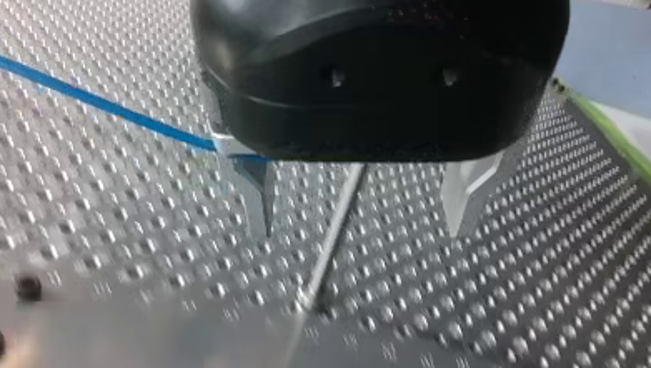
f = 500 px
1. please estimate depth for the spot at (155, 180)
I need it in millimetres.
Looks like 313 mm.
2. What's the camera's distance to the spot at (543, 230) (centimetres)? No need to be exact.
Its depth is about 40 cm.
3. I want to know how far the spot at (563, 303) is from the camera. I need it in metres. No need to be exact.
That's 0.33 m.
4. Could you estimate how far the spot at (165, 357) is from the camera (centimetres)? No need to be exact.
Close to 21 cm.
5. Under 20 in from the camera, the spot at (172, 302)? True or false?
True
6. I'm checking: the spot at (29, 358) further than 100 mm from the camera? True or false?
True
